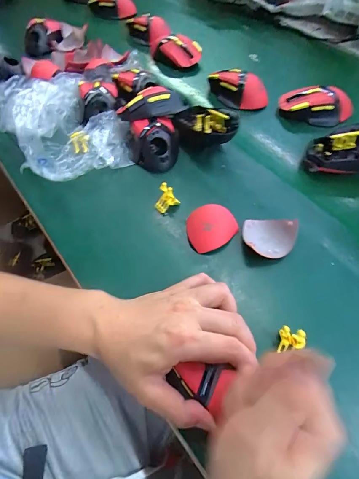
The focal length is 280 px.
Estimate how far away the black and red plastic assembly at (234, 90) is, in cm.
51.4
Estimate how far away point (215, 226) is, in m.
0.334
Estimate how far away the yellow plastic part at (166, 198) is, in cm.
37.4
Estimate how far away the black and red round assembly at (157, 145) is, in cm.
41.8
